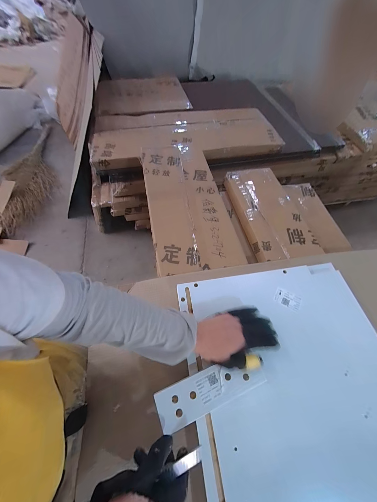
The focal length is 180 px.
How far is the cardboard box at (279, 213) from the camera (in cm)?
63.1
